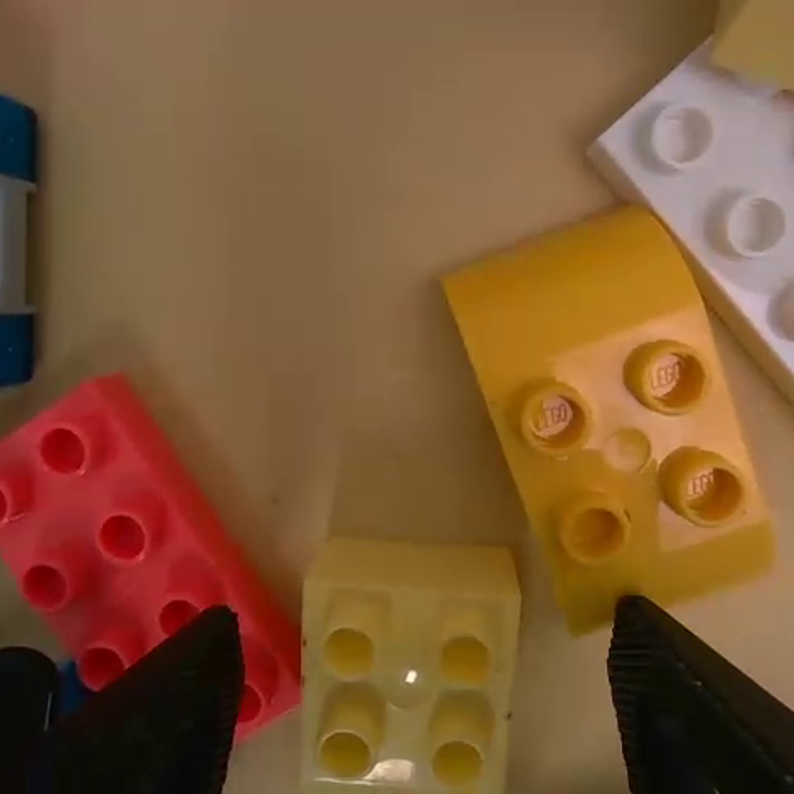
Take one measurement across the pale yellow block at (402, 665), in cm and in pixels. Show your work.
Physical span ≈ 3.2 cm
Opposite edges: (301, 665), (513, 667)
Span in the image = √((513 - 301)² + (667 - 665)²) = 212 px
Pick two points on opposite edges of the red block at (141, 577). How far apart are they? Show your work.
Physical span ≈ 3.2 cm
Opposite edges: (58, 635), (218, 524)
Span in the image = √((218 - 58)² + (635 - 524)²) = 195 px
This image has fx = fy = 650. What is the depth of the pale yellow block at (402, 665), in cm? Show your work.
Distance = focal length × physical span / span in the image = 650 × 3.2 / 212 = 9.8 cm
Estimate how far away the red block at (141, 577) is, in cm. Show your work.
Distance = focal length × physical span / span in the image = 650 × 3.2 / 195 = 10.7 cm
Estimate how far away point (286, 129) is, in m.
0.106
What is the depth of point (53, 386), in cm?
11.5
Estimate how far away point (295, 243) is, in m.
0.108
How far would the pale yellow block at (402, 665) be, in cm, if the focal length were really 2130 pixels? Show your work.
Distance = focal length × physical span / span in the image = 2130 × 3.2 / 212 = 32.2 cm
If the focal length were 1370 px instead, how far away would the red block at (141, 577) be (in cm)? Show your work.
Distance = focal length × physical span / span in the image = 1370 × 3.2 / 195 = 22.5 cm
